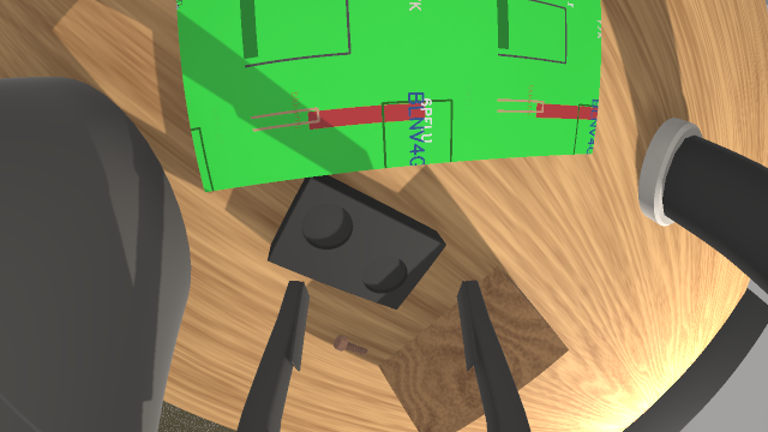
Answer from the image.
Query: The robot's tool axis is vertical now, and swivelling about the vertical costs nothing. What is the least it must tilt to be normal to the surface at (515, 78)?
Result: 0°
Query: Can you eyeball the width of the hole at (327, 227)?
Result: 0.9 inches
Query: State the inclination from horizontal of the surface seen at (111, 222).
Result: 85°
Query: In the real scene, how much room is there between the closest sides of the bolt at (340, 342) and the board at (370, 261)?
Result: 1.6 inches
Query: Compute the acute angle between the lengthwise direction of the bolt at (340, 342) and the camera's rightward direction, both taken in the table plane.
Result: 39°
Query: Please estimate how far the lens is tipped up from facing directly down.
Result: 28°
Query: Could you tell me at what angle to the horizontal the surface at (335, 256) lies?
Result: 1°
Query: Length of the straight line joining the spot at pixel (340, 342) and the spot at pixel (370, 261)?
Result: 2.6 inches
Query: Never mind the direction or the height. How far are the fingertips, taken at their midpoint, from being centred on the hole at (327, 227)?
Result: 1.1 inches
